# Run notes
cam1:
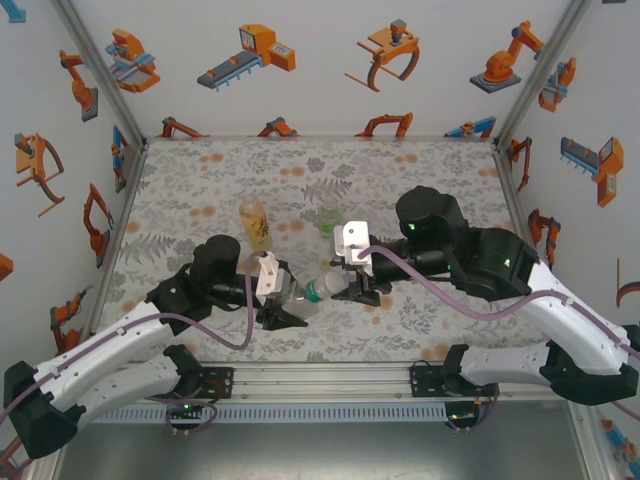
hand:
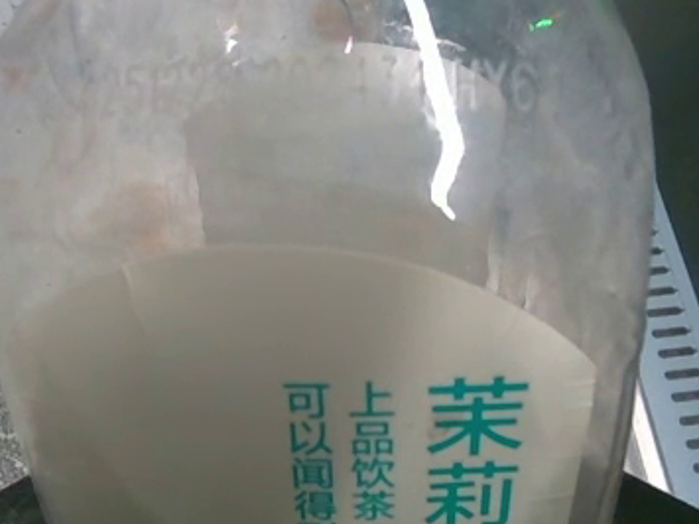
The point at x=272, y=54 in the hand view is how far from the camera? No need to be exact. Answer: 5cm
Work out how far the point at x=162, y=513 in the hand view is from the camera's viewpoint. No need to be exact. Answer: 6cm
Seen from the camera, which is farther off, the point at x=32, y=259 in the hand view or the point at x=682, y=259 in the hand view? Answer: the point at x=682, y=259 in the hand view
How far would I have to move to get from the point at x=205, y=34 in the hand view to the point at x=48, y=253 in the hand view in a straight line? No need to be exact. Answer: 2cm
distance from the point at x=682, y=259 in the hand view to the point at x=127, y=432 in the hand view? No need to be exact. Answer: 39cm
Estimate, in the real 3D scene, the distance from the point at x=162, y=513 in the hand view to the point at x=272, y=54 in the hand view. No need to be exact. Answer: 4cm
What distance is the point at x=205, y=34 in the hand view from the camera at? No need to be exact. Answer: 6cm
